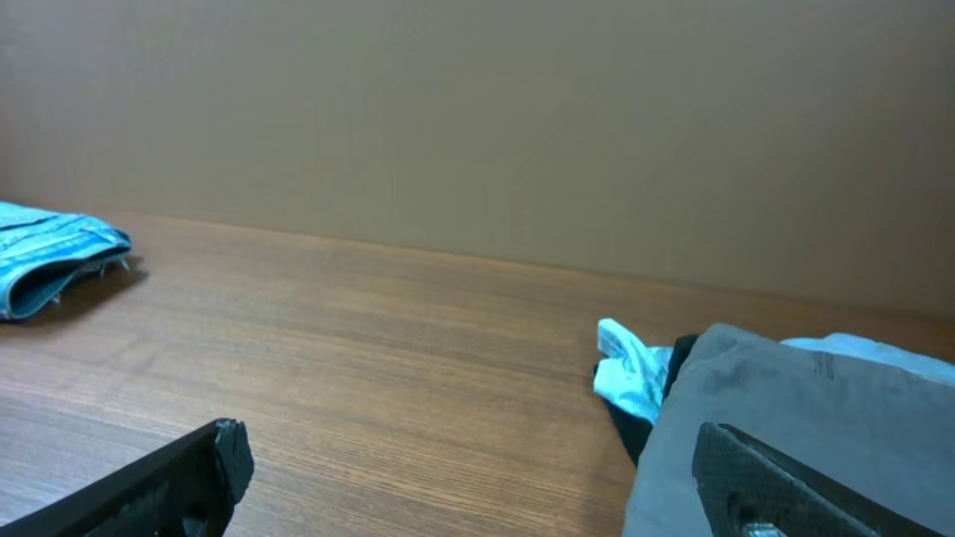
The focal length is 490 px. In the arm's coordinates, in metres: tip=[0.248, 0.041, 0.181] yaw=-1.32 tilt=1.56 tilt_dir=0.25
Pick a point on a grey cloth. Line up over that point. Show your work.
Grey cloth: pixel (857, 416)
Going straight down, the gripper lands: below the image
Gap right in the image ~ 0.281 m
Gap up in the image ~ 0.198 m
Image right, in the arm's axes = (cos(yaw), sin(yaw)) = (cos(-1.32), sin(-1.32)) = (0.248, -0.969)
Image up, in the arm's axes = (-sin(yaw), cos(yaw)) = (0.969, 0.248)
Move = gap right * image right + gap up * image up = 0.281 * (0.248, -0.969) + 0.198 * (0.969, 0.248) = (0.262, -0.223) m
Goal = tip + move = (0.248, 0.041) + (0.262, -0.223) = (0.510, -0.182) m
Distance to move = sqrt(0.262**2 + (-0.223)**2) = 0.344 m
Lined up before the move (within 0.02 m)? 0.344 >= 0.02, so no
